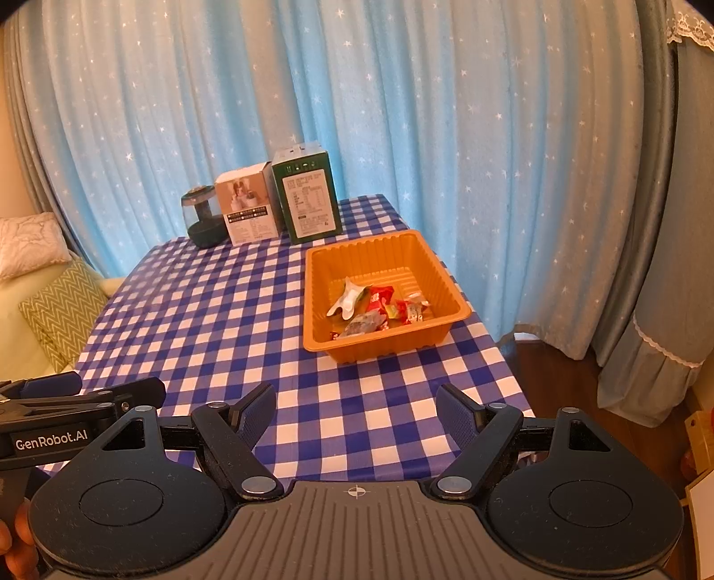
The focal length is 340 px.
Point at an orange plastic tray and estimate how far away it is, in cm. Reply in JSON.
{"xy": [400, 260], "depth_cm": 62.5}
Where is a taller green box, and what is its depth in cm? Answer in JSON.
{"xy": [301, 167], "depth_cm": 67.6}
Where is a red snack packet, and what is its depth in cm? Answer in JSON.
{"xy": [380, 296], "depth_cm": 51.9}
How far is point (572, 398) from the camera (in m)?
1.13
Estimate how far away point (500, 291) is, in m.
1.17
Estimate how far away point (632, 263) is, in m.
0.90
